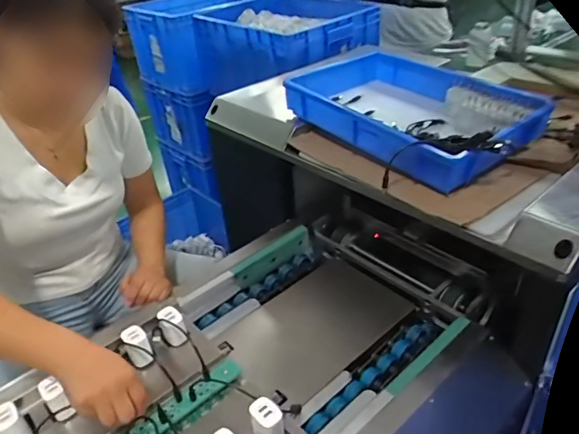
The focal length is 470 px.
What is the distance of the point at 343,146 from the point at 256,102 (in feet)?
1.148

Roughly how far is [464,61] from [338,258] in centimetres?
83.3

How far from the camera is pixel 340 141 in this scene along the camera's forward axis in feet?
2.973

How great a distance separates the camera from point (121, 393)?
1.857ft

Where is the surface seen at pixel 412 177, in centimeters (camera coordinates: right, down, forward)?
(20.1, -6.4, 76.8)

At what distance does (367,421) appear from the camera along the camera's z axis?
24.76 inches

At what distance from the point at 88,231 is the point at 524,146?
2.702 feet

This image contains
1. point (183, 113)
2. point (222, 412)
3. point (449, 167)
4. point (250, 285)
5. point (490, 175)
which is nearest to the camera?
point (222, 412)

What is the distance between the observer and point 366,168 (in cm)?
85.9

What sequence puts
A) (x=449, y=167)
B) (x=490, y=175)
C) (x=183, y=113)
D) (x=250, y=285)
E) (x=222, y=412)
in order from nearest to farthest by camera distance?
(x=222, y=412) → (x=449, y=167) → (x=490, y=175) → (x=250, y=285) → (x=183, y=113)

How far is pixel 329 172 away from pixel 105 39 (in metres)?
0.440

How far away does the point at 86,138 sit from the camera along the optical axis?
841mm

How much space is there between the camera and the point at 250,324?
814mm

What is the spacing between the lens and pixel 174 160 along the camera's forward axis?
207.5 centimetres

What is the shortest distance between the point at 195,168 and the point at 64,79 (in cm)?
125.3

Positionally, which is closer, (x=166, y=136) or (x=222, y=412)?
(x=222, y=412)

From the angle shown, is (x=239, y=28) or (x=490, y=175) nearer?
(x=490, y=175)

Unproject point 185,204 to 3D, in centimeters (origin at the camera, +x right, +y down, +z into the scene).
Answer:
(-41.8, -5.0, 187.7)

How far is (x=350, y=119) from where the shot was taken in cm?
83.3

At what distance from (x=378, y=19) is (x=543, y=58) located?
1.650 feet

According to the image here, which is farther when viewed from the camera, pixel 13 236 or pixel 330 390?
pixel 13 236

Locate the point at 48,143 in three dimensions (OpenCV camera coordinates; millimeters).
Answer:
(-402, -123, 781)

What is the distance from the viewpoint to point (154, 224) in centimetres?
98.2
